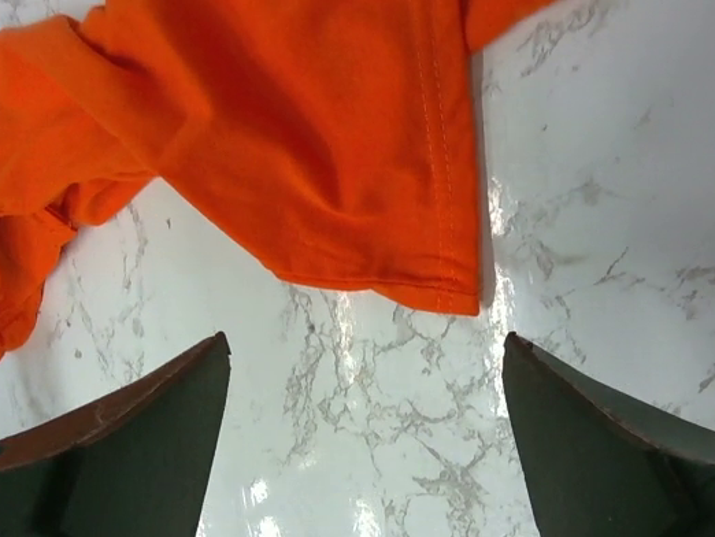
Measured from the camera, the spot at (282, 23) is 8.1 inches away.
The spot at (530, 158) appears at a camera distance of 7.5 inches.
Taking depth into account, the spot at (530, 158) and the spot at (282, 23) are 4.2 inches apart.
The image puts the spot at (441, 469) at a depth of 9.4 inches.
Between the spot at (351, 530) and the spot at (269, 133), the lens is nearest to the spot at (269, 133).
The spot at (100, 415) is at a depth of 3.6 inches.
